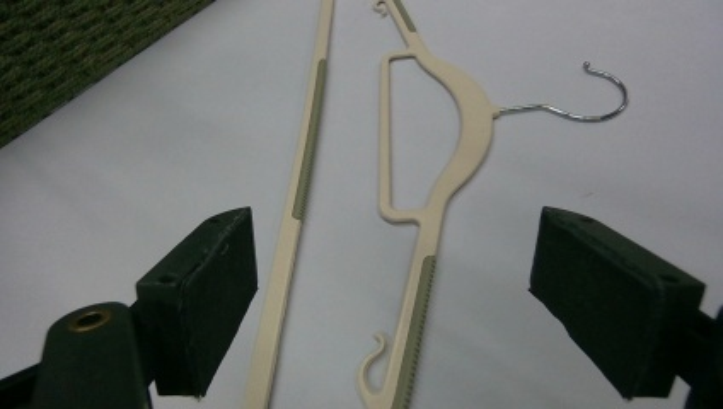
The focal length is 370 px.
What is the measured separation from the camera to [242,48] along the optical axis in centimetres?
33.9

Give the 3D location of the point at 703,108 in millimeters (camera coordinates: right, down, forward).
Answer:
(194, -54, 208)

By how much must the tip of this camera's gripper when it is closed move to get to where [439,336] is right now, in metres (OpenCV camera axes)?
(0.026, 0.052, 0.051)

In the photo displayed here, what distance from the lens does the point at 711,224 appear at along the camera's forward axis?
0.559 ft

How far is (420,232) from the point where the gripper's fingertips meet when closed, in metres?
0.085

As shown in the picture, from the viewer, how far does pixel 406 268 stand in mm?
186

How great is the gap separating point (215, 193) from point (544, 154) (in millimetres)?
202

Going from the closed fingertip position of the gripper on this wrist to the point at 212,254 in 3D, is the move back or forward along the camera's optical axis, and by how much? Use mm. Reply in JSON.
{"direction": "back", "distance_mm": 38}

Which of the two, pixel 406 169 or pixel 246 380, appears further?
pixel 406 169

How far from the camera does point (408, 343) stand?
0.163 meters

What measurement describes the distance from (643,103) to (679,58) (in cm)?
4.9

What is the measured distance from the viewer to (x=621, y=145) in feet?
0.670

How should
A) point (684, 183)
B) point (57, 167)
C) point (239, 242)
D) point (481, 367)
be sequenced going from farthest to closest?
1. point (57, 167)
2. point (684, 183)
3. point (481, 367)
4. point (239, 242)

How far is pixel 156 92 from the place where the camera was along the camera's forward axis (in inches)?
12.70

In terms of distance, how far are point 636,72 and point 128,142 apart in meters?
0.364

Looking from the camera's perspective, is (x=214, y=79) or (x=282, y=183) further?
(x=214, y=79)

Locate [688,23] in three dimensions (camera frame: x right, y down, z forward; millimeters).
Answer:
(222, -123, 251)

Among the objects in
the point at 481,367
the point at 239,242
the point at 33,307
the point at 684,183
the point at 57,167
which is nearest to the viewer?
the point at 239,242

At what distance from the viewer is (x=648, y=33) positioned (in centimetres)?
25.2

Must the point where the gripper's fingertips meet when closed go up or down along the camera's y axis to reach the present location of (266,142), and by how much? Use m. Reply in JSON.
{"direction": "up", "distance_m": 0.050}

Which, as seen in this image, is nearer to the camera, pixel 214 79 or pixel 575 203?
pixel 575 203

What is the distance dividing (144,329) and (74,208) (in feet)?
0.828

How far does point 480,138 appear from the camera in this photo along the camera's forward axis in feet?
0.736

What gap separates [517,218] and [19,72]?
39.8 cm

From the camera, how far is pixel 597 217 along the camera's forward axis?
183 mm

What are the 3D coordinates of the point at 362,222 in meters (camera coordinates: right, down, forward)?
(0.001, 0.010, 0.206)

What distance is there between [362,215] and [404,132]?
0.222 feet
